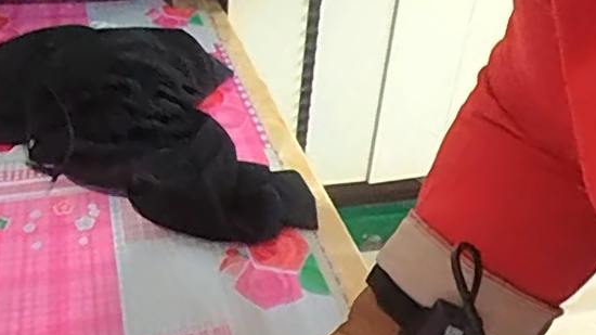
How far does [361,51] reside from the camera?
146.3 cm

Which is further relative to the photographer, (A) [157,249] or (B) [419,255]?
(A) [157,249]

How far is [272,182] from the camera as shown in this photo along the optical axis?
2.663 feet

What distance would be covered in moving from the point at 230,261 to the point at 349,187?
0.94 meters

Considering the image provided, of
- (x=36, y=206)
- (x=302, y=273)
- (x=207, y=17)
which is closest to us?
(x=302, y=273)

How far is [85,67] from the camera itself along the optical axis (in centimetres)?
97.4

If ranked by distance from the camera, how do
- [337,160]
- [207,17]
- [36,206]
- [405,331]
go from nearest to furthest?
[405,331] → [36,206] → [207,17] → [337,160]

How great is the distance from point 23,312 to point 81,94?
1.266ft

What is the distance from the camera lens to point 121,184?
31.59 inches

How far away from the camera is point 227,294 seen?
2.234 ft

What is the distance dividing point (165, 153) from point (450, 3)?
0.86m

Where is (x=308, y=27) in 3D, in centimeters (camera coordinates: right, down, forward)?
(2.1, -28.7, 138.2)

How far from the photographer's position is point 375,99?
153.1 centimetres

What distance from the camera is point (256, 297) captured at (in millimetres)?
679

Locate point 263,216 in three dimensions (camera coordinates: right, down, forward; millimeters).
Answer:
(-39, 56, 775)

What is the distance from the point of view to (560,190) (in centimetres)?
45.6

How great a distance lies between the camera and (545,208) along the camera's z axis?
45.8 cm

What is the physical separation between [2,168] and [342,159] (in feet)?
2.93

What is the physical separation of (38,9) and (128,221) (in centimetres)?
61.3

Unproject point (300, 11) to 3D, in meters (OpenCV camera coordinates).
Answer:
(0.005, -0.315, 1.357)

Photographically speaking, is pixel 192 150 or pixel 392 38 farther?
pixel 392 38

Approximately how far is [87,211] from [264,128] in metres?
0.28

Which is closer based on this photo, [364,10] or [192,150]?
[192,150]
